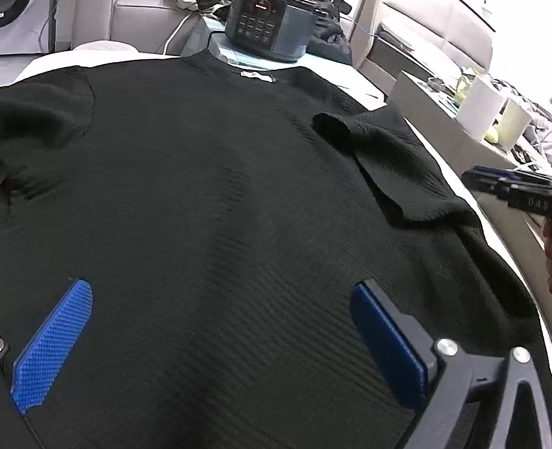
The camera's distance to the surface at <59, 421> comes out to 4.9 in.
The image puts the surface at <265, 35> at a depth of 39.5 in.
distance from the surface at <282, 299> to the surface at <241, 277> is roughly 1.5 in
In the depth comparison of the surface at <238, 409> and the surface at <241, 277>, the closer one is the surface at <238, 409>.
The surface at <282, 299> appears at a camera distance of 9.6 in.
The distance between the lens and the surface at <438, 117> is 32.5 in.
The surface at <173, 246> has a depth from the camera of 9.5 in.
